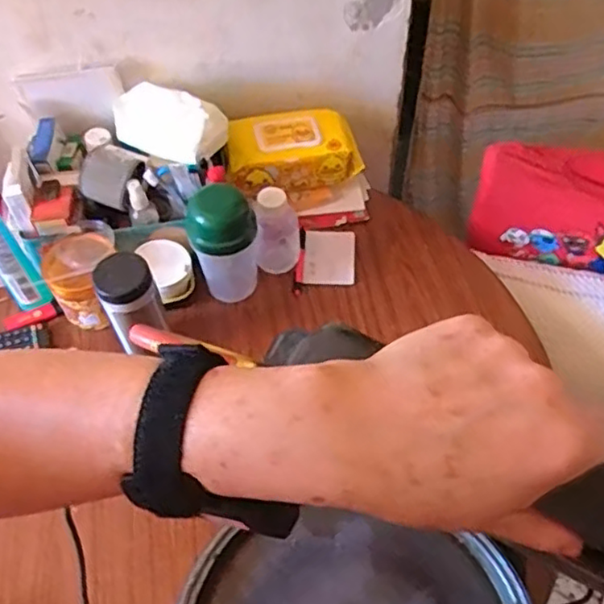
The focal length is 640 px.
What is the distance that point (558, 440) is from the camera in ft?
0.80

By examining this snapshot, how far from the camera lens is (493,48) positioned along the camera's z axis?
1161 mm

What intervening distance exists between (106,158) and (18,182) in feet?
0.38

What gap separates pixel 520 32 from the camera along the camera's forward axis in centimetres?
114.6

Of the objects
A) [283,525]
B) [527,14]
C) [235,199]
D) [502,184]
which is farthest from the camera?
[527,14]

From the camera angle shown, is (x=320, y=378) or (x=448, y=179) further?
(x=448, y=179)

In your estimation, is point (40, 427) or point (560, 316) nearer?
point (40, 427)

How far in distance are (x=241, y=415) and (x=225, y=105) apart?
0.78 meters

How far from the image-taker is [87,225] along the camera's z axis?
0.84 meters

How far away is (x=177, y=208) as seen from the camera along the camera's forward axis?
2.908 feet

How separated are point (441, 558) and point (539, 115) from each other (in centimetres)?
99.3

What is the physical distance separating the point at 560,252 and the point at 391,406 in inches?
32.07

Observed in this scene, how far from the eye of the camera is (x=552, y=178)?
927 mm

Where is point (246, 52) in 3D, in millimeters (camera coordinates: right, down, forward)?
(-77, -347, 888)

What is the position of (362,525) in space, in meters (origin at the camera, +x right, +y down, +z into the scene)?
(0.063, 0.232, 0.662)

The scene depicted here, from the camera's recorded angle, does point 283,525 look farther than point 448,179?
No

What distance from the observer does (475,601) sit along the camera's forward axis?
0.62 meters

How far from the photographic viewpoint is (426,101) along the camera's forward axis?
1235 millimetres

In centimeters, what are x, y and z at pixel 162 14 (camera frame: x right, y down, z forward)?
(-18.1, -37.2, 82.7)

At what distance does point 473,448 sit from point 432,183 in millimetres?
1256

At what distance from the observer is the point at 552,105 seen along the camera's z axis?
130.2cm

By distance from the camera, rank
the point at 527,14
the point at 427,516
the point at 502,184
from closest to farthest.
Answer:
the point at 427,516, the point at 502,184, the point at 527,14

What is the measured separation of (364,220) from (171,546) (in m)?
0.53
